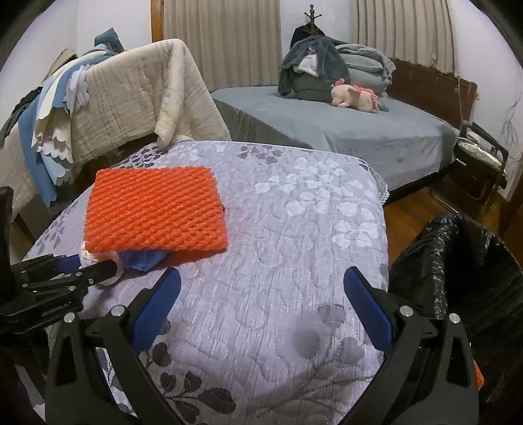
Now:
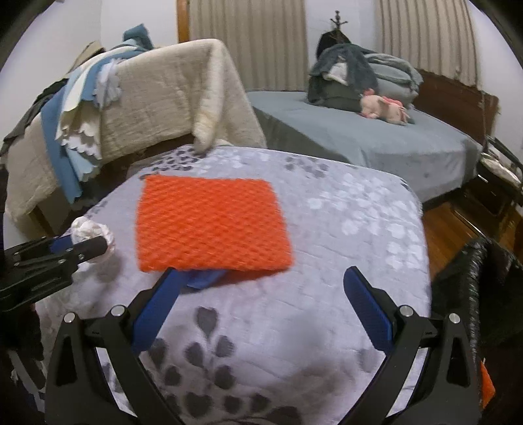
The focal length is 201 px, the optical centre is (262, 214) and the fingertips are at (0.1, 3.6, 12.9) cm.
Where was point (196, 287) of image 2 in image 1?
[140, 269]
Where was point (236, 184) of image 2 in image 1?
[176, 171]
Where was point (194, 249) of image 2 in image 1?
[131, 231]
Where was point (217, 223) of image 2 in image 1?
[153, 208]
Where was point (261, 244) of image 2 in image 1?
[194, 225]
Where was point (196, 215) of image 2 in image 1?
[135, 201]
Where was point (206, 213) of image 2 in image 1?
[144, 199]
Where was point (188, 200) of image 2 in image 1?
[130, 188]
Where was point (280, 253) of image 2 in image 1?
[213, 233]
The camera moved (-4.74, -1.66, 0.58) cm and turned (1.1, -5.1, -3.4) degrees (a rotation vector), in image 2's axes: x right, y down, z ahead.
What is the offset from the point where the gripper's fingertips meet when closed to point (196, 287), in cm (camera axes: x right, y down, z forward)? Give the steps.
In image 1: (140, 269)
Lens distortion: too large to triangulate
Depth by eye ~ 17.4 cm
Right of the camera ~ -6.3 cm
Down from the camera ~ 6.9 cm
Offset = (right, down, depth) - fingertips = (-6.3, 6.9, 17.4) - (0.1, 3.6, 12.9) = (-6.4, 3.3, 4.5) cm
Would the fingertips close on that exact spot? no
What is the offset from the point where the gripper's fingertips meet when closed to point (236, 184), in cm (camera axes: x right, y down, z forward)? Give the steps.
In image 1: (176, 171)
Lens distortion: too large to triangulate
Depth by eye ~ 20.8 cm
Right of the camera = (x - centre x) * depth / focal length = (236 - 262) * 20.8 / 201 = -2.7 cm
Down from the camera = (y - centre y) * depth / focal length = (184 - 214) * 20.8 / 201 = -3.1 cm
Offset = (right, down, depth) - fingertips = (-2.7, -3.1, 20.8) - (0.1, 3.6, 12.9) = (-2.8, -6.7, 7.9) cm
Would the fingertips close on that exact spot? no
